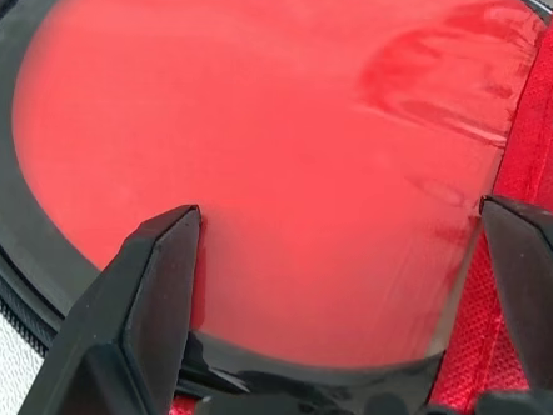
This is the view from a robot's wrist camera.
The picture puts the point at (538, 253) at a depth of 0.092 m.
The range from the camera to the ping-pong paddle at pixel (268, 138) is 0.141 m.
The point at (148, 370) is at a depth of 0.086 m.
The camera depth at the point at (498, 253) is 0.109 m.
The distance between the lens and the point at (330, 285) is 0.125 m.
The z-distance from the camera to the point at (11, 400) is 0.118 m.
